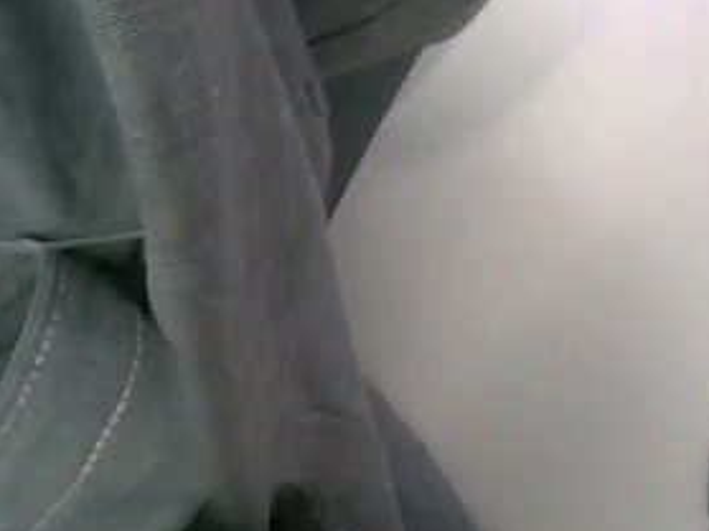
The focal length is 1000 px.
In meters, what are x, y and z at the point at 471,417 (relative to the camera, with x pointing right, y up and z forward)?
(0.036, -0.048, 0.309)

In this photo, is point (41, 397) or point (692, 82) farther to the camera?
point (692, 82)

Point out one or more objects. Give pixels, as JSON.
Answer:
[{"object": "shirt", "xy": [156, 260]}]

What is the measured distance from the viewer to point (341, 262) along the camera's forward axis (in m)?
0.322

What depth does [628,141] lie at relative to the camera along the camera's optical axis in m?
0.332

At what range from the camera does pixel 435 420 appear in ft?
1.014

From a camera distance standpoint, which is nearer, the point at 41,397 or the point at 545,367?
the point at 41,397

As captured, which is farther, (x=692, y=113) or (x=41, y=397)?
(x=692, y=113)

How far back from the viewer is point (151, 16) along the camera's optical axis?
0.338 ft

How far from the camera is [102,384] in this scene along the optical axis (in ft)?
0.596

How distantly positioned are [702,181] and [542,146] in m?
0.051

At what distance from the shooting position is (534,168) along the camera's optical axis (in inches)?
12.99

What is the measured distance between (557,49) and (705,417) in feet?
0.419

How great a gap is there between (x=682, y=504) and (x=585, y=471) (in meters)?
0.030

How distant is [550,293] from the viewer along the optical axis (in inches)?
12.57

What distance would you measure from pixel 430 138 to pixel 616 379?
0.097 meters

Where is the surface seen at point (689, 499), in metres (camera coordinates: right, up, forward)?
(0.101, -0.071, 0.302)

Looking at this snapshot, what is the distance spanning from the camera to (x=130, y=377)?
18.2 centimetres
